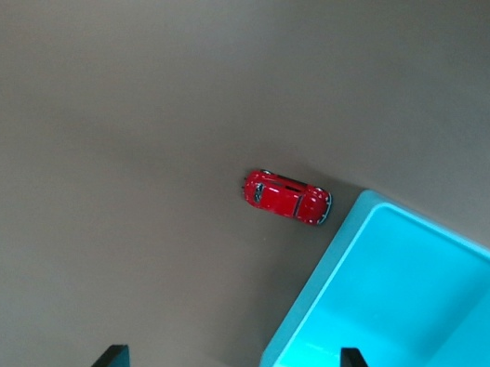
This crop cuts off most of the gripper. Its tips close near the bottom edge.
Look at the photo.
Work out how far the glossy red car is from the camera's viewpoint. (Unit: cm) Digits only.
38.1
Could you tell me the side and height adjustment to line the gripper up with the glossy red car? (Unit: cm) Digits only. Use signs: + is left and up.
(-4.0, 6.3)
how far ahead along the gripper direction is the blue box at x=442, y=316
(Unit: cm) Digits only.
28.0
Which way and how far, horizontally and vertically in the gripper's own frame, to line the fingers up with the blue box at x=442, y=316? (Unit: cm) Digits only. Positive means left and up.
(-24.3, -9.0)
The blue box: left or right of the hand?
right
